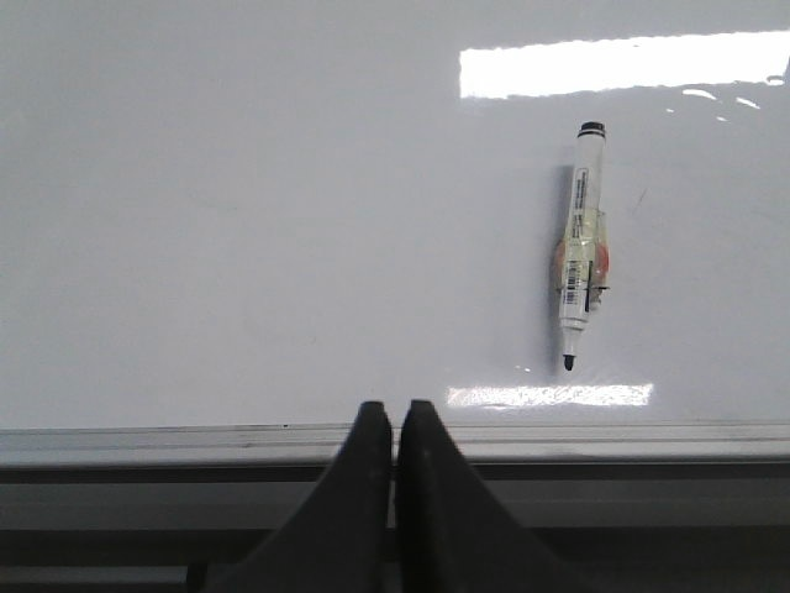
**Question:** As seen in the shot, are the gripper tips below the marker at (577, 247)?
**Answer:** yes

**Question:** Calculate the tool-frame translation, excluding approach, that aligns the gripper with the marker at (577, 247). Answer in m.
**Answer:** right by 0.101 meters and down by 0.031 meters

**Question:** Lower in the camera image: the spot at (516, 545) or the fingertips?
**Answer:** the spot at (516, 545)

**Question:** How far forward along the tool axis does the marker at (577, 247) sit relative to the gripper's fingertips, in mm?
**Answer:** about 213 millimeters

